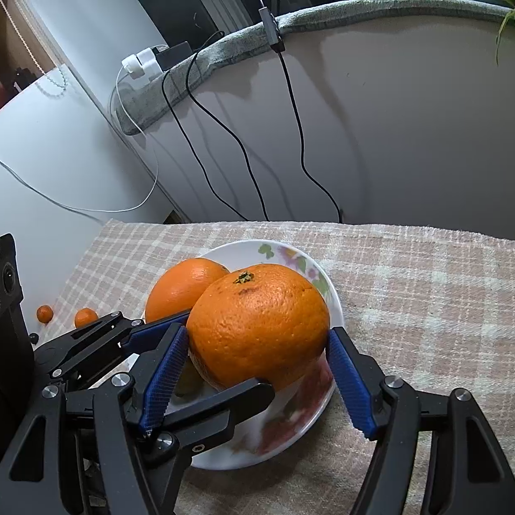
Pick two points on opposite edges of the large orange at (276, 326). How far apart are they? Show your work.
Physical size ≈ 6.5 cm
Edge pixels: (186, 324), (328, 328)
Size in pixels = √((328 − 186)² + (328 − 324)²) = 142 px
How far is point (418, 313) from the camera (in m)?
0.150
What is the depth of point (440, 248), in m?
0.168
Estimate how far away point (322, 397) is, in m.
0.120
